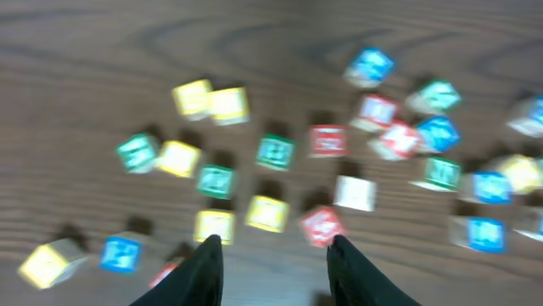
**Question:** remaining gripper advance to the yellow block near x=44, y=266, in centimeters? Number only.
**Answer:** 11.3

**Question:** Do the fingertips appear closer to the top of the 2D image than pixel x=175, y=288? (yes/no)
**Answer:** yes

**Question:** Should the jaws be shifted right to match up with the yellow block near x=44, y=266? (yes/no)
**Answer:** no

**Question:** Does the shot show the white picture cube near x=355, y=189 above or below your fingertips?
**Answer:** above

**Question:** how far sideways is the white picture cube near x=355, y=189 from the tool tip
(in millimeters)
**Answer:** right by 82

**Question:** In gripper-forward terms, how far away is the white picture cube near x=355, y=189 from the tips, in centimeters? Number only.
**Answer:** 16.3

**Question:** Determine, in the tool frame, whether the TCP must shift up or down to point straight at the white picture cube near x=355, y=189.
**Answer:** down

